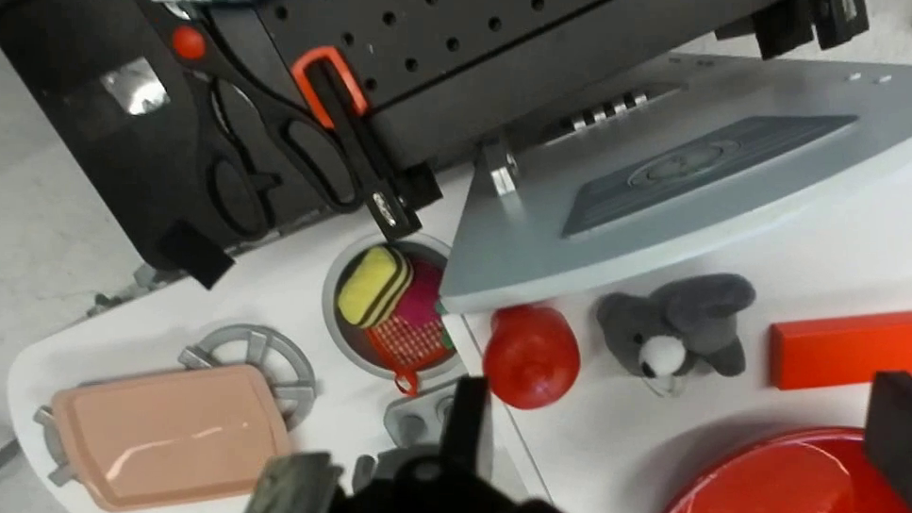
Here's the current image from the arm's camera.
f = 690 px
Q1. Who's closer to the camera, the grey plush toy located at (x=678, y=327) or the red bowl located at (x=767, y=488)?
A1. The grey plush toy

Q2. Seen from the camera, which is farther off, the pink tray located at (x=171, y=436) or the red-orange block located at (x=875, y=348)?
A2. The pink tray

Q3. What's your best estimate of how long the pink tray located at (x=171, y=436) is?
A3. 0.232 metres

